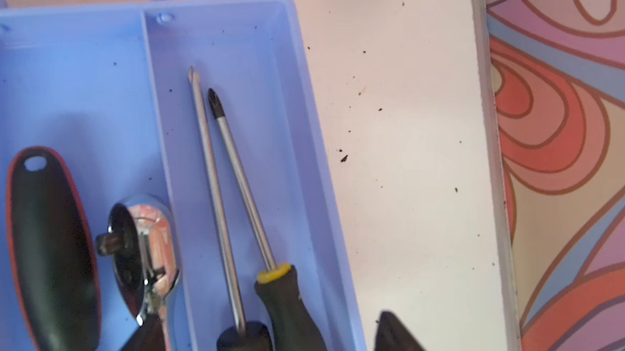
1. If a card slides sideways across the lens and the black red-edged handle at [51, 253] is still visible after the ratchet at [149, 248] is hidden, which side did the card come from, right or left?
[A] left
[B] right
[B]
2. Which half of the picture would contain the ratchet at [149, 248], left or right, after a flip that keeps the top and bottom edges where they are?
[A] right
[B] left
[A]
